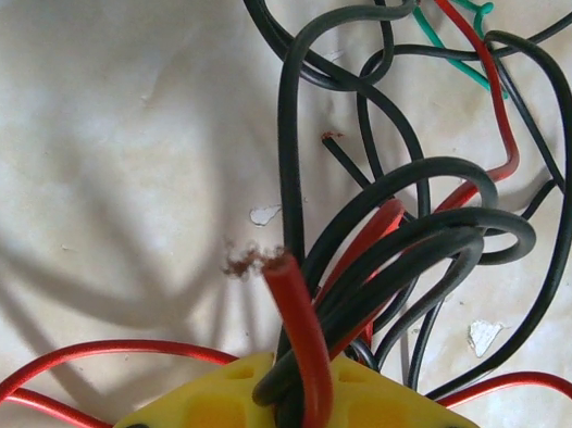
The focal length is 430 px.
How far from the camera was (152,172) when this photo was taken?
0.383 ft

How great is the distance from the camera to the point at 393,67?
14.9 centimetres

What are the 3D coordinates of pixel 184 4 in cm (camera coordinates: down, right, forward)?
(-5.9, -2.9, 12.2)

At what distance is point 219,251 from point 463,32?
0.122m

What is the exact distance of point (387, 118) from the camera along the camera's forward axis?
14.7cm

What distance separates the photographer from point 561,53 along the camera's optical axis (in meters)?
0.182

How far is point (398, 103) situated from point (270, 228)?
0.211ft

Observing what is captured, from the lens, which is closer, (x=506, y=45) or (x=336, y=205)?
(x=336, y=205)

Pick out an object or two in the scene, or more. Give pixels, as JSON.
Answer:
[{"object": "thick red cable", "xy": [302, 337]}, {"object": "green cable", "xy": [427, 28]}]

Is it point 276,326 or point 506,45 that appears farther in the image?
point 506,45

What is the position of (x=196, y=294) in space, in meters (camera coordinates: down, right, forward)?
(0.023, -0.025, 0.119)

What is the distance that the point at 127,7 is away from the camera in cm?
11.7

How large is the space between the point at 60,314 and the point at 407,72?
132mm

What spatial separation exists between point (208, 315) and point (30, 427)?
0.163ft

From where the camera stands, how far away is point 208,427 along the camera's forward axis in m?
0.071

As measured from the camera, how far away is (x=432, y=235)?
2.59 inches

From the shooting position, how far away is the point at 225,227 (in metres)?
0.124

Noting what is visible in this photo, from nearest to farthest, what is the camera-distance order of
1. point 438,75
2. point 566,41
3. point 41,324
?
point 41,324 < point 438,75 < point 566,41
